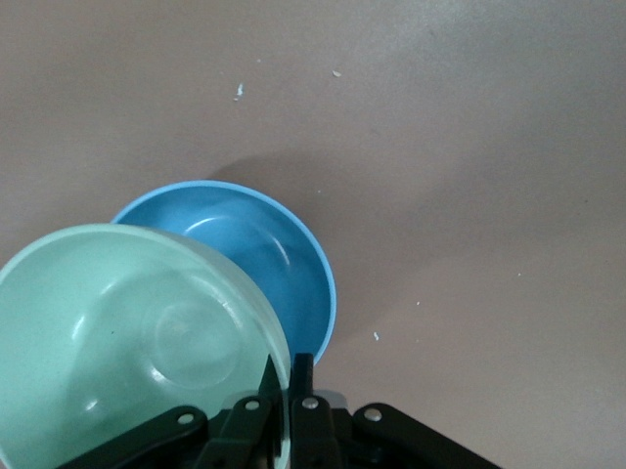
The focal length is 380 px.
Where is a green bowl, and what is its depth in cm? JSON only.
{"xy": [131, 322], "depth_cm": 19.2}
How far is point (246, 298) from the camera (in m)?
0.137
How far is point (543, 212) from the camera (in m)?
0.242
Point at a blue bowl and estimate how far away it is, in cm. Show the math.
Location: (229, 217)
Opposite edges: (163, 187), (335, 318)
Apparent size = √((335 − 163)² + (318 − 187)²) = 216 px
True size ≈ 12.1 cm
Distance from the camera = focal length × true size ÷ apparent size = 380 × 12.1 ÷ 216 = 21.3 cm
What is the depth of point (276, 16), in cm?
21.2
